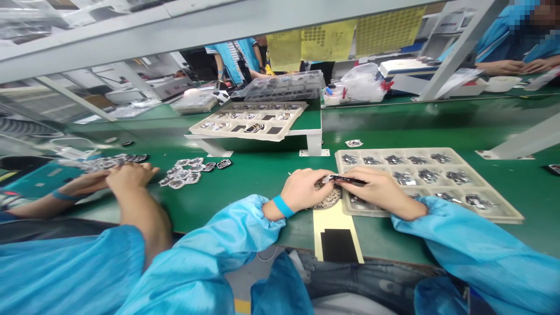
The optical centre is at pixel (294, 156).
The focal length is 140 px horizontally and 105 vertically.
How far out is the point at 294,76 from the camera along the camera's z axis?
0.549 metres

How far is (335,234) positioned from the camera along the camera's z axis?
0.907 ft

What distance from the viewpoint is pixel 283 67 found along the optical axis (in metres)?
0.537

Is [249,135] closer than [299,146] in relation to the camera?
Yes

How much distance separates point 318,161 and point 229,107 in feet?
1.346

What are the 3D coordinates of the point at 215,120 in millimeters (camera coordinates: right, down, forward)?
(-244, -146, 419)

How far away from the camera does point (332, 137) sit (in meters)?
0.861

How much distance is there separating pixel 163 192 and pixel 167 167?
14.2cm

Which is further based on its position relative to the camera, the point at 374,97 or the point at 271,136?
the point at 374,97

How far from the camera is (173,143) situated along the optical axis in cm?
104.4

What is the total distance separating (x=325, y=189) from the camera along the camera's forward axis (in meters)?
0.277

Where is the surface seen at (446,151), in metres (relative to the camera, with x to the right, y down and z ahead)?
(0.418, -0.018, 0.372)

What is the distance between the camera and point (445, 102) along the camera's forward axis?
623 millimetres

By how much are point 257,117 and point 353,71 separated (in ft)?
1.727

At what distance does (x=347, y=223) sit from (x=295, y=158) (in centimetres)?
27.7

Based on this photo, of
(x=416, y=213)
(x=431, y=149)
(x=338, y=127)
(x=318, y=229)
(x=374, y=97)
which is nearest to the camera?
(x=416, y=213)

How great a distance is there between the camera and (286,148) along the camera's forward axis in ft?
1.631

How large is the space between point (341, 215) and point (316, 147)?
23.4cm

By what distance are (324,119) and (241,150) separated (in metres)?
0.504

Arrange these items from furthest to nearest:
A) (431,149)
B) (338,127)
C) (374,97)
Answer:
1. (338,127)
2. (374,97)
3. (431,149)

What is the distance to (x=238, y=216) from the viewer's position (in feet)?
0.847

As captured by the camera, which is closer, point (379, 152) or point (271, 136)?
point (271, 136)

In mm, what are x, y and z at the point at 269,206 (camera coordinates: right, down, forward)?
(-50, 134, 275)
